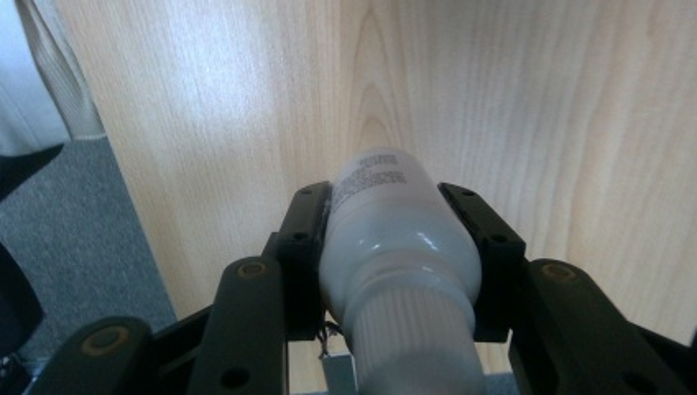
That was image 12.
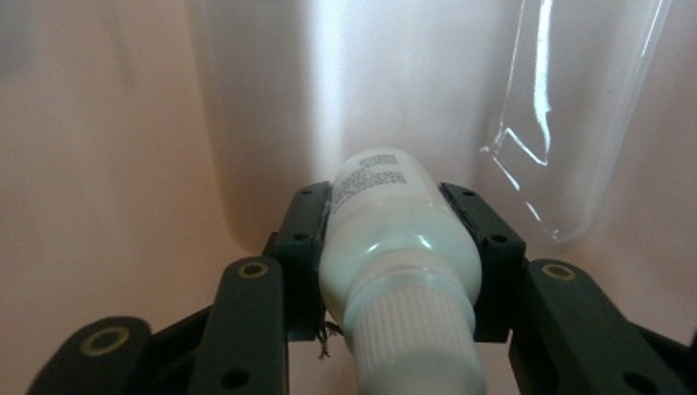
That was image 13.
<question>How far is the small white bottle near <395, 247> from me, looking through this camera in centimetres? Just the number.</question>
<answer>6.9</answer>
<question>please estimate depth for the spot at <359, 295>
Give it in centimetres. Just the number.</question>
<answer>6.3</answer>
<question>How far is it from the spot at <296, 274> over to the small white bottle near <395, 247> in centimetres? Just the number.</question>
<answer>2.3</answer>
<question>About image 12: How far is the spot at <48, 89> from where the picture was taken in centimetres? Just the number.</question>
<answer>19.9</answer>
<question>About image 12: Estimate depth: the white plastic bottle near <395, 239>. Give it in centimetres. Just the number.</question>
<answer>6.8</answer>
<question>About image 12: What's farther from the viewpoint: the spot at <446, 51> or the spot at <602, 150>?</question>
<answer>spot at <602, 150></answer>
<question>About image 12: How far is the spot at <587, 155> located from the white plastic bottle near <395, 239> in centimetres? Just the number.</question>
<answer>17.2</answer>
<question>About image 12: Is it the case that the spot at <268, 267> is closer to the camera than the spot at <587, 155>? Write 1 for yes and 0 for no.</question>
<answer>1</answer>
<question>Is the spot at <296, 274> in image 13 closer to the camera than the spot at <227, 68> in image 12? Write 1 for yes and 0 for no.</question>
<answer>1</answer>
